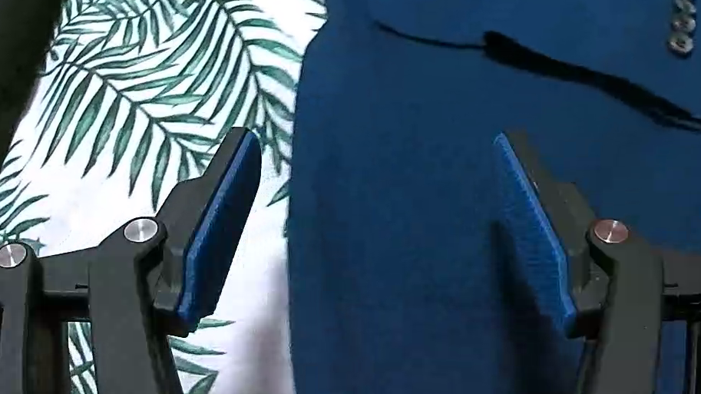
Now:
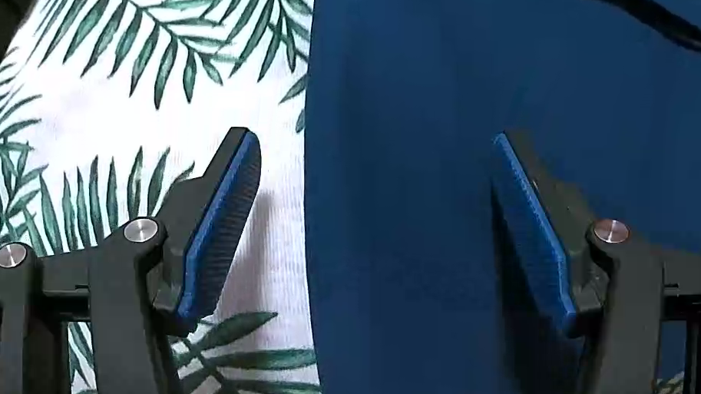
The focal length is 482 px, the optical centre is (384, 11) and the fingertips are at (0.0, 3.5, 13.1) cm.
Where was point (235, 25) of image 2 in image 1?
[224, 124]
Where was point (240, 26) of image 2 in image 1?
[227, 127]
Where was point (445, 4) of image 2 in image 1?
[422, 101]
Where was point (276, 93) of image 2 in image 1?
[263, 195]
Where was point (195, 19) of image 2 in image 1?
[186, 116]
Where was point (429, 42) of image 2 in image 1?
[405, 146]
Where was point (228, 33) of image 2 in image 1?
[217, 132]
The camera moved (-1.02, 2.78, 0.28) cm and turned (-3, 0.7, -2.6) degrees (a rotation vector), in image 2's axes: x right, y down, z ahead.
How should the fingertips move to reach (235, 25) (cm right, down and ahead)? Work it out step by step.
In image 1: (224, 124)
Lens distortion: too large to triangulate
Depth ≈ 17.9 cm
Right of the camera ≈ -5.7 cm
Down from the camera ≈ 0.5 cm
Offset = (right, down, depth) − fingertips = (-5.7, 0.5, 17.9) − (0.0, 3.5, 13.1) = (-5.7, -3.0, 4.8) cm
Between the fingers? no
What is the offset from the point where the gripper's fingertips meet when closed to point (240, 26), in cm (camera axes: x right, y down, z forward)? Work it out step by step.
In image 1: (227, 127)
Lens distortion: too large to triangulate
Depth ≈ 17.8 cm
Right of the camera ≈ -5.5 cm
Down from the camera ≈ 0.6 cm
Offset = (right, down, depth) − fingertips = (-5.5, 0.6, 17.8) − (0.0, 3.5, 13.1) = (-5.5, -2.9, 4.7) cm
Between the fingers? no
